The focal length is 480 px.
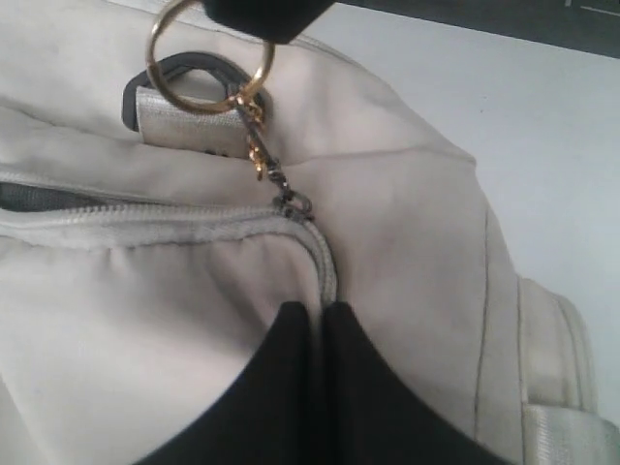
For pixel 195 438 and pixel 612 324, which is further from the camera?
pixel 612 324

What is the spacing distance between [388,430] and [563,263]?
0.315 metres

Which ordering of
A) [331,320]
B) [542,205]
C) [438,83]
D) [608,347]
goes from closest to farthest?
[331,320] < [608,347] < [542,205] < [438,83]

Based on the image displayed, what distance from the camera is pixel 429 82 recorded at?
45.1 centimetres

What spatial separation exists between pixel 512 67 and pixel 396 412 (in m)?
0.462

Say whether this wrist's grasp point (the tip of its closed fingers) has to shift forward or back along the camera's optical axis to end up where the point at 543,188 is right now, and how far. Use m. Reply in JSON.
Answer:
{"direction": "forward", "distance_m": 0.254}

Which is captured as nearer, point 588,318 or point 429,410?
point 429,410

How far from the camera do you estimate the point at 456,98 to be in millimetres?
437

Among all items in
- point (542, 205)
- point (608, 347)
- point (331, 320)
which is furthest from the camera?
point (542, 205)

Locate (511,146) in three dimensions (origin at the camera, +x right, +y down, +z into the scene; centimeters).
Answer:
(16.9, -5.4, 40.1)

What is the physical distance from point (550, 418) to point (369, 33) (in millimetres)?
443

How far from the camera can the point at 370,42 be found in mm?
489

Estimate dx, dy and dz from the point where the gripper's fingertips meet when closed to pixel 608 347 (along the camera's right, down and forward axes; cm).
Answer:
(18.3, 5.1, 17.6)

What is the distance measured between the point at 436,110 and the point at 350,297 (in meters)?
0.327

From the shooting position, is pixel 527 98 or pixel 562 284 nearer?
pixel 562 284

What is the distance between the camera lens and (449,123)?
1.372 ft

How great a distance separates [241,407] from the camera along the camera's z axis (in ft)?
0.239

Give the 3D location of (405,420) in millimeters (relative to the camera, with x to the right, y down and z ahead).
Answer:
(14, 30, 69)

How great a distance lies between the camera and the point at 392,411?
72mm

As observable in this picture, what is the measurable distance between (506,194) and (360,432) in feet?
1.119

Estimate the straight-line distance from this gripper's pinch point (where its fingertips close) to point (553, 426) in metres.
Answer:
0.065

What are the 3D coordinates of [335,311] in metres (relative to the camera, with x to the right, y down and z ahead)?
(0.006, 0.023, 0.108)

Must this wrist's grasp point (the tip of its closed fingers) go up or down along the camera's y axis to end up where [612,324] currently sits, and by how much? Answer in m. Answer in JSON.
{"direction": "down", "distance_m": 0.039}

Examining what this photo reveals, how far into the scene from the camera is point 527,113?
424 millimetres

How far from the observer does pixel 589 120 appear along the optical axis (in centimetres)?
41.8

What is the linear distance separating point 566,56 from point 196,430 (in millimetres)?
518

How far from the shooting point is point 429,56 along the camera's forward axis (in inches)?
18.61
